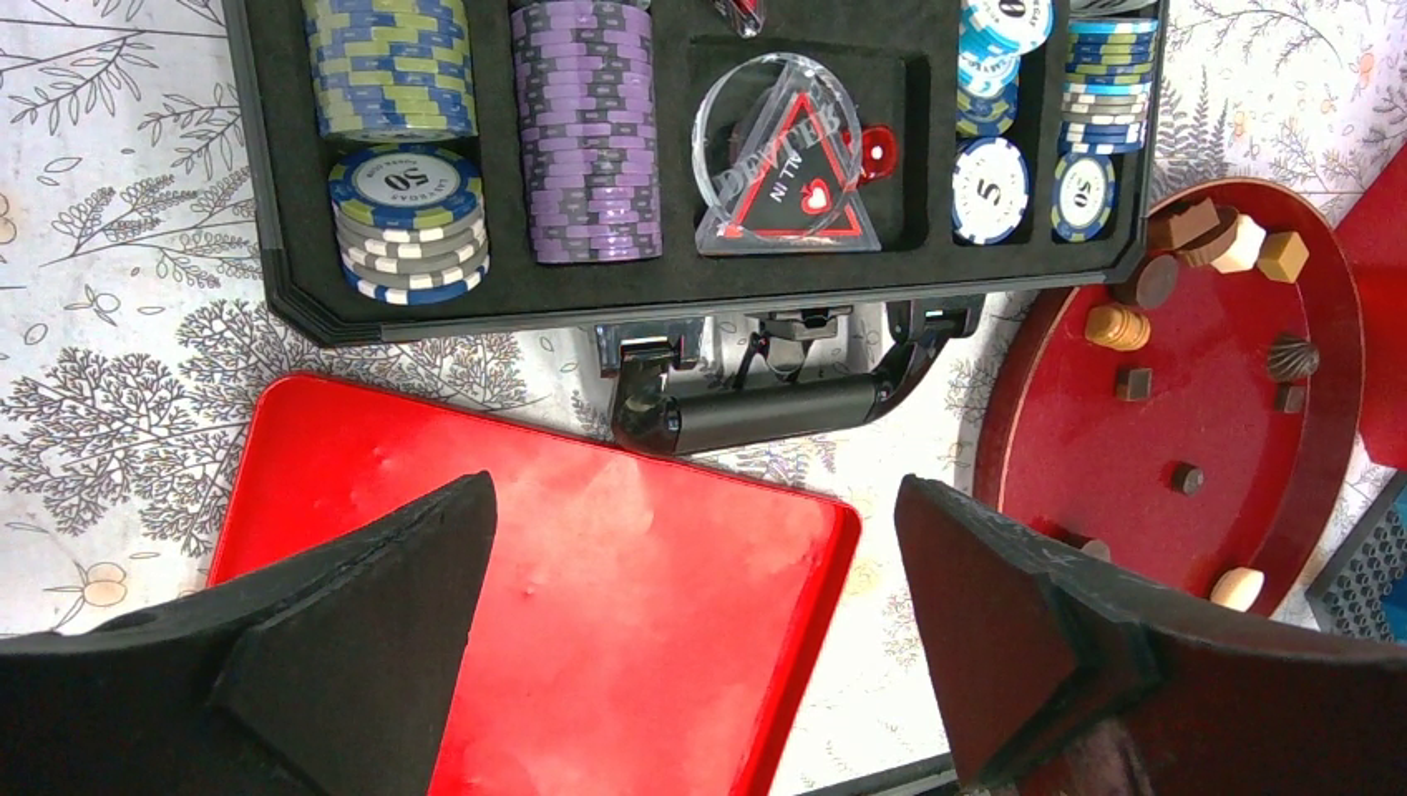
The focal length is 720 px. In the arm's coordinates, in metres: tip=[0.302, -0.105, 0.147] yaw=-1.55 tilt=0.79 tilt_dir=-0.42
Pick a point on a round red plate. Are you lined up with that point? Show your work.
Round red plate: at (1082, 451)
Going straight down, the gripper lands at: (557, 396)
Error right in the picture ≈ 0.286 m
Error up in the picture ≈ -0.049 m
Picture right, in the arm's axes = (cos(yaw), sin(yaw)) = (cos(-1.55), sin(-1.55)) = (0.021, -1.000)
Picture up, in the arm's axes = (-sin(yaw), cos(yaw)) = (1.000, 0.021)
Move = error right × picture right + error up × picture up = 0.286 × (0.021, -1.000) + (-0.049) × (1.000, 0.021) = (-0.043, -0.287) m
Goal = tip + move = (0.302, -0.105) + (-0.043, -0.287) = (0.259, -0.392) m
Distance to move = √((-0.043)² + (-0.287)²) = 0.290 m
Lined up (within 0.02 m)? 0.290 ≥ 0.02, so no
